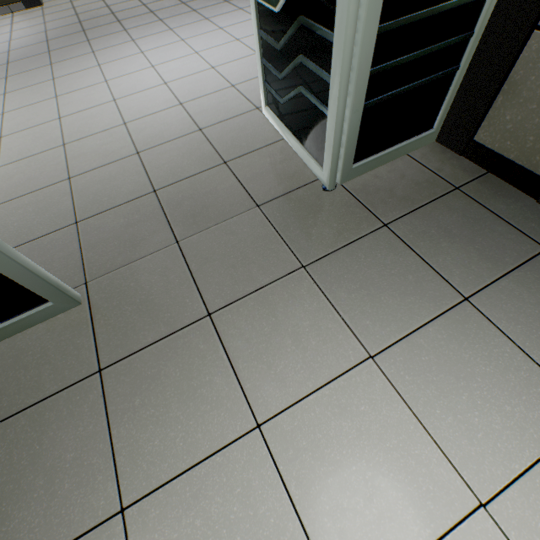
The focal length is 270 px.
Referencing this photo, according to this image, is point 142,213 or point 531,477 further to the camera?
point 142,213

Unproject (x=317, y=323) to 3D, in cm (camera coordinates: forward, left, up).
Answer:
(116, -20, -23)

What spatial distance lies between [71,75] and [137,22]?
1616 mm

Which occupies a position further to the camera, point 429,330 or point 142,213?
point 142,213

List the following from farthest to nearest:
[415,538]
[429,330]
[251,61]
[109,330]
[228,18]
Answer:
[228,18] → [251,61] → [109,330] → [429,330] → [415,538]

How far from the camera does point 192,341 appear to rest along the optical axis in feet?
3.84

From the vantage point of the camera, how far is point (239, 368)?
3.57 feet

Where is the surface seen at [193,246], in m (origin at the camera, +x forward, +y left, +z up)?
(1.46, 0.41, 0.13)

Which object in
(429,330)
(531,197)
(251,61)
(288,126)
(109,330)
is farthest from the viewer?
(251,61)

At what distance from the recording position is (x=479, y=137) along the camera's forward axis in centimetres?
153

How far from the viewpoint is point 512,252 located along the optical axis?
49.4 inches

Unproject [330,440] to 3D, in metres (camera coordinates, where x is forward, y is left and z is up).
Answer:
(0.93, -0.21, -0.59)

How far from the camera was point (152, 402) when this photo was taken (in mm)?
1050

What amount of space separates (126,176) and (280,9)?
1335mm

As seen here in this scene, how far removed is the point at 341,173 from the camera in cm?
155

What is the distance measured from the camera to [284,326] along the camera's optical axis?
3.82 ft

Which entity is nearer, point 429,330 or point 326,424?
point 326,424

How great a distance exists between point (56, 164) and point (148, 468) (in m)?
2.17

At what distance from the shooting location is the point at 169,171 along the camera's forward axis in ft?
6.05

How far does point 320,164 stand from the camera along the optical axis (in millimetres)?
1590

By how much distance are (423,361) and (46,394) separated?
1.51m

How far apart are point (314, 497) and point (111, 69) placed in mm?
4024

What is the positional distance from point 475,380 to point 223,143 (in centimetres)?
197
